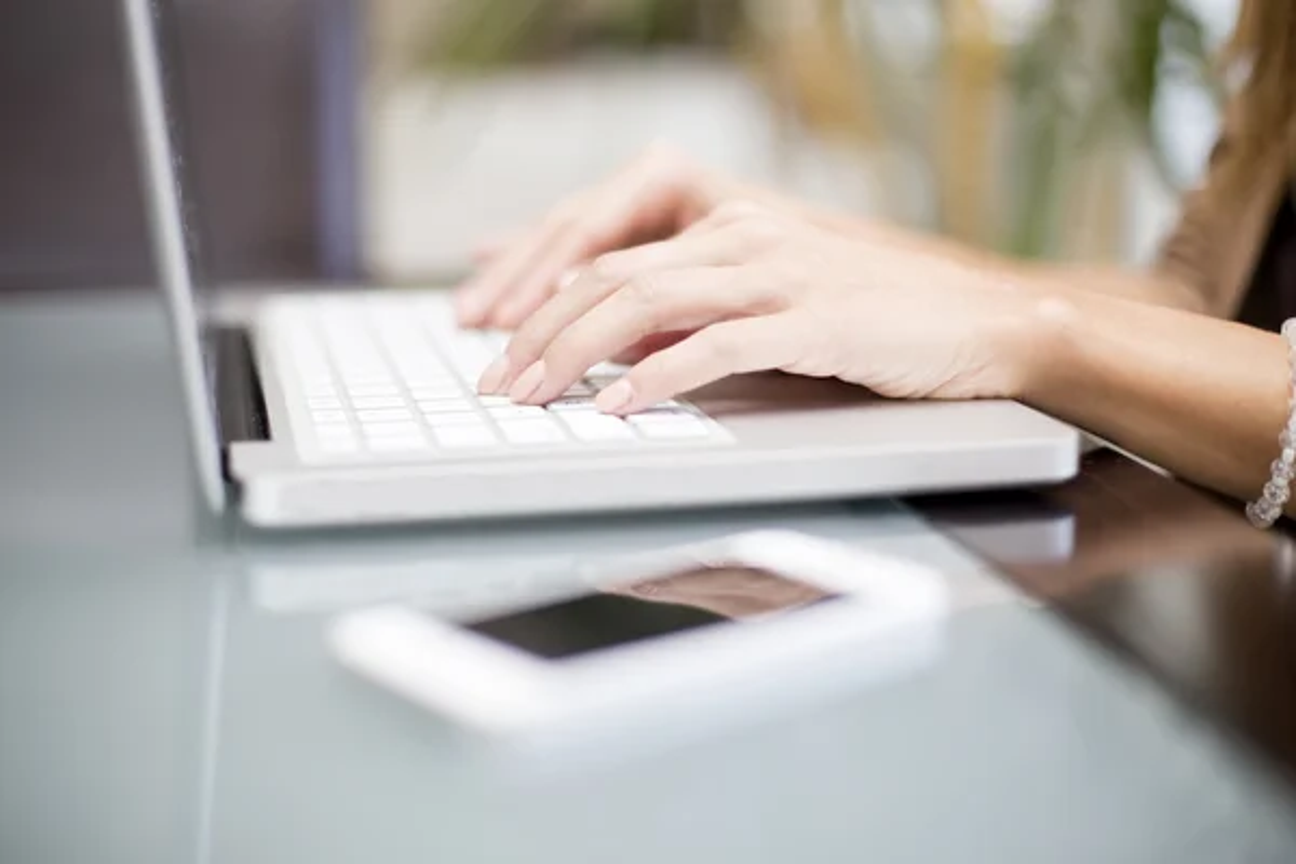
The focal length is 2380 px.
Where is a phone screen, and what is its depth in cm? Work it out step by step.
Position in the image: (653, 610)
Edge pixels: (476, 631), (839, 597)
Size in the image = sqrt((839 - 476)^2 + (631 - 597)^2) = 365 px
True size: about 7.4 cm
Depth = focal length * true size / size in the image = 2380 * 7.4 / 365 = 48.3 cm
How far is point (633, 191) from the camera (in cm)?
77.3
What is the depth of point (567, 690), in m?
0.444
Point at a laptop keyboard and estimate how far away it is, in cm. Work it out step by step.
Position in the image: (430, 387)
Edge pixels: (262, 344), (729, 439)
Size in the image = sqrt((729 - 262)^2 + (439 - 344)^2) = 477 px
True size: about 12.2 cm
Depth = focal length * true size / size in the image = 2380 * 12.2 / 477 = 60.9 cm
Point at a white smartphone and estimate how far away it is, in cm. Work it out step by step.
Position in the image: (659, 636)
Edge pixels: (348, 666), (945, 601)
Size in the image = sqrt((945 - 348)^2 + (666 - 601)^2) = 601 px
True size: about 11.9 cm
Depth = focal length * true size / size in the image = 2380 * 11.9 / 601 = 47.1 cm
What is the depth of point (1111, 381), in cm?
61.8
